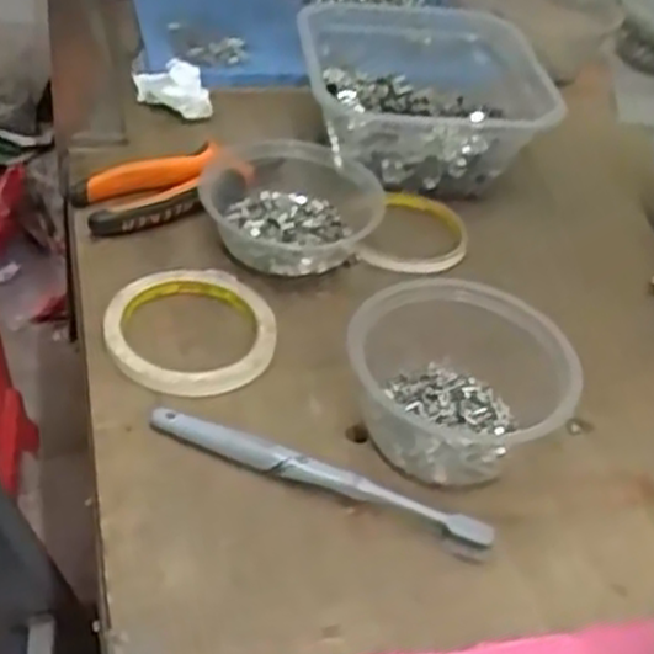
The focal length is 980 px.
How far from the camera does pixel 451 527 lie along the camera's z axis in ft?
1.554

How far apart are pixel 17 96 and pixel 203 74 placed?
990 mm

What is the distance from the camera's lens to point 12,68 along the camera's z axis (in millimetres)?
1518

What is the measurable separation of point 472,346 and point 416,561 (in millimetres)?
148

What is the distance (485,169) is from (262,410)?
0.254 meters

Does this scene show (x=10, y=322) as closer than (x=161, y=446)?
No

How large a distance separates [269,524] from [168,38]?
47.6 cm

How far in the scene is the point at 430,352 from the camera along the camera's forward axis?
21.88 inches

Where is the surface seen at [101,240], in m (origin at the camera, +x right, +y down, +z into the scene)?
(-0.141, -0.054, 0.607)

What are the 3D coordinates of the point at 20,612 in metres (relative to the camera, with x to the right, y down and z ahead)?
(-0.312, 0.291, 0.981)

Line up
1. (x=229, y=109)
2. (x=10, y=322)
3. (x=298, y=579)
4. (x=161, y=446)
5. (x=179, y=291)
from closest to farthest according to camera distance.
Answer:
1. (x=298, y=579)
2. (x=161, y=446)
3. (x=179, y=291)
4. (x=229, y=109)
5. (x=10, y=322)

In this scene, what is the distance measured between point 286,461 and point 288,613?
7.8 centimetres

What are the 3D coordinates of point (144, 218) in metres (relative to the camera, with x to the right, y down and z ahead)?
(-0.115, -0.068, 0.612)

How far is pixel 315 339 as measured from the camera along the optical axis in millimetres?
564

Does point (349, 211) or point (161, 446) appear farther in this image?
point (349, 211)

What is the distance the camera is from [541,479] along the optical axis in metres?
0.518

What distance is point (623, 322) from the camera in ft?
2.067

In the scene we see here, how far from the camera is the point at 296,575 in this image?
0.451 m

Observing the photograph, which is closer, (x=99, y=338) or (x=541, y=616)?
(x=541, y=616)

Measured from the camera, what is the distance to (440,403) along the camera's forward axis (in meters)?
0.529

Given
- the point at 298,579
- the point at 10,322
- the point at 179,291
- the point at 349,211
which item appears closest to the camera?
the point at 298,579

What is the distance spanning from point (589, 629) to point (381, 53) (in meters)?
0.500

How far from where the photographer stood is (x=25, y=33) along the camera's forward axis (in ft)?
4.755
